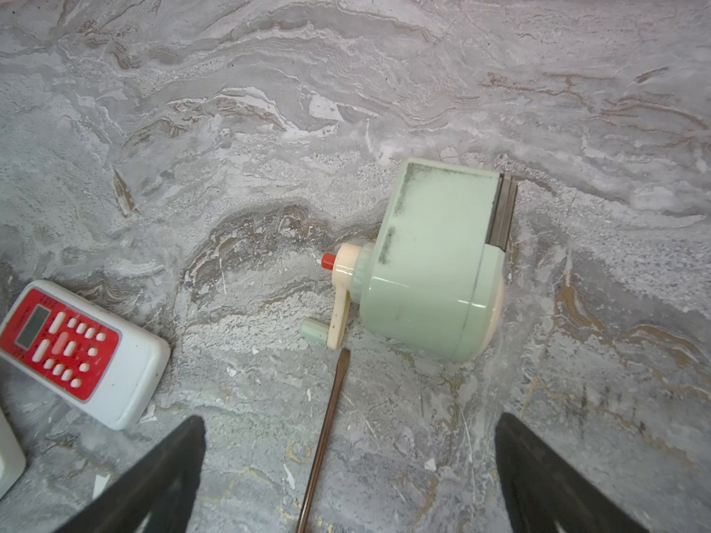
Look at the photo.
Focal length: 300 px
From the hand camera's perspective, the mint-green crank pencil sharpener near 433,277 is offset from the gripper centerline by 2.0 cm up.
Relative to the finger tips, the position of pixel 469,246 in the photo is higher.
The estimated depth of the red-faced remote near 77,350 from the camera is 20.1 cm.
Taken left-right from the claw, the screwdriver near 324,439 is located 1.2 cm left.
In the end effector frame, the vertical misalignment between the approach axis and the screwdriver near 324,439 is 7.2 cm down.
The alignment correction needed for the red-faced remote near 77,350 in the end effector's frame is 18.1 cm left and 5.3 cm down.
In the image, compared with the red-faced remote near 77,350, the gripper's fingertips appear lower.
